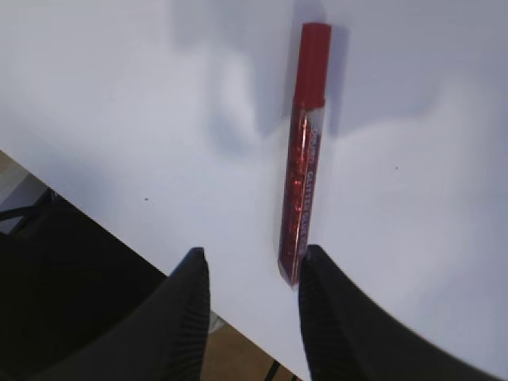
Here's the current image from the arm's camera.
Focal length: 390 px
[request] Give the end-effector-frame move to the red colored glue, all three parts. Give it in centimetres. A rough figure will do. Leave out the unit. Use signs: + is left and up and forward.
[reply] -2, 1, 7
